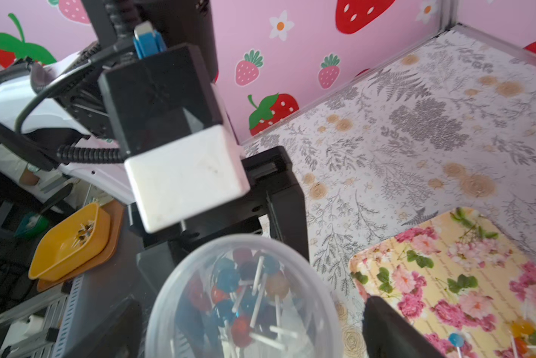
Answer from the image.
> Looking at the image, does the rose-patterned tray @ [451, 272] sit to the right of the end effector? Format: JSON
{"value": true}
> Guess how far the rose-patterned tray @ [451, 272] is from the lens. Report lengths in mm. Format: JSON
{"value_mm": 372}
